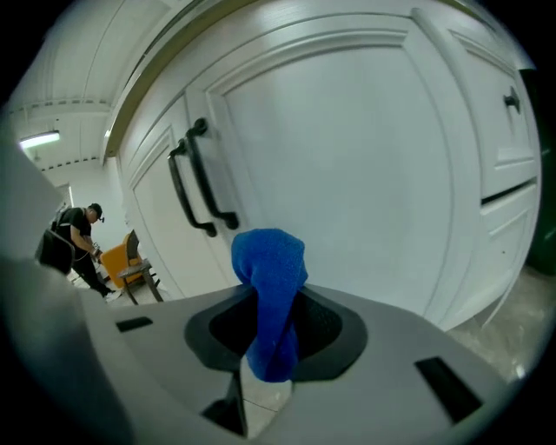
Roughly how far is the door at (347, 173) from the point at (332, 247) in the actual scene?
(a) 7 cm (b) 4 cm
(a) 7 cm

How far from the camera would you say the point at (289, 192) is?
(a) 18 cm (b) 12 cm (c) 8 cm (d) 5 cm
(b) 12 cm

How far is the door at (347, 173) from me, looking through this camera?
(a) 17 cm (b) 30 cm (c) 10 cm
(c) 10 cm

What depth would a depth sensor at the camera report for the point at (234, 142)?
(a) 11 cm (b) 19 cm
(a) 11 cm

